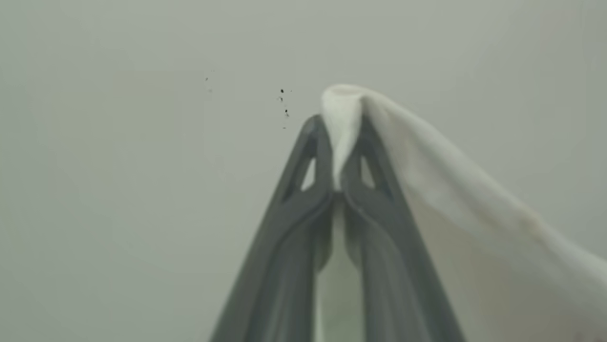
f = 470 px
What is the distance between the camera and the plain pale wall near (31,3)? 21.3 inches
Tell me the distance from the camera to point (586,117). 24.1 inches
Please determine how far apart the plain pale wall near (31,3) and point (42,61) are. 2.7 inches
What's the distance from my viewpoint to point (278,20)? 22.4 inches
